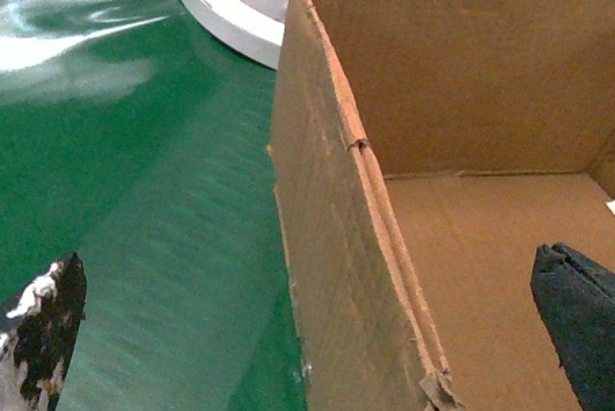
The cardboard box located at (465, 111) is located 37.4 cm from the end effector's fingertips.
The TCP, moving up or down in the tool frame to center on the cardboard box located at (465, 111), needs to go 13.0 cm down.
